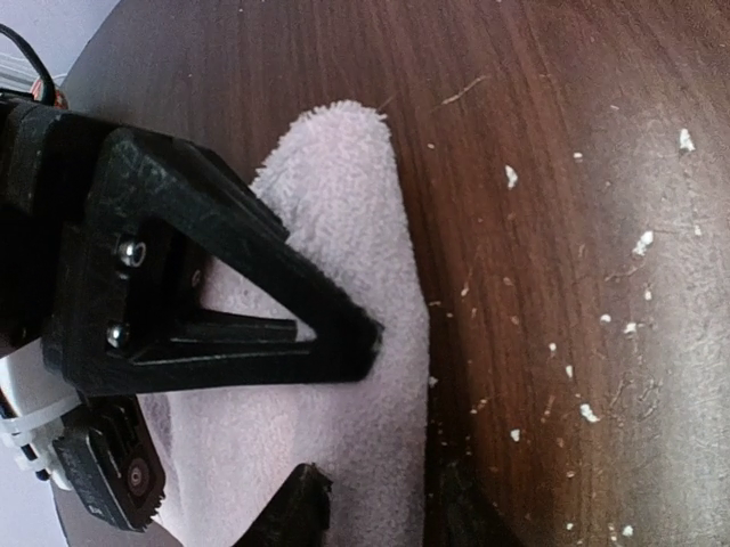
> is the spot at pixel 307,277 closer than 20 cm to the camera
yes
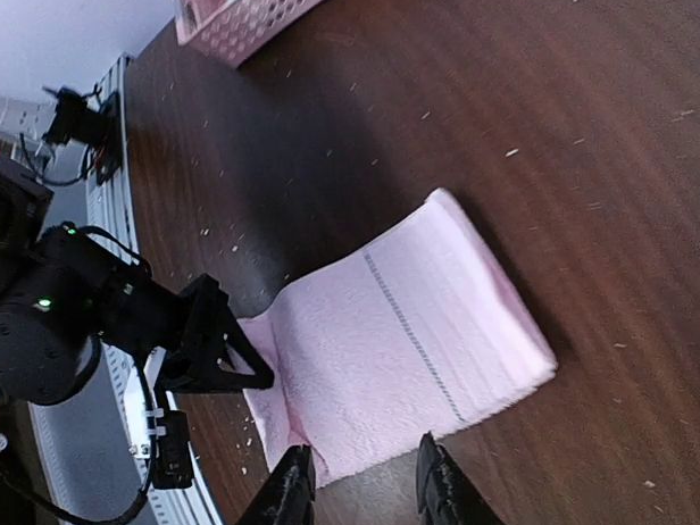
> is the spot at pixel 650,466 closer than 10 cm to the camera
no
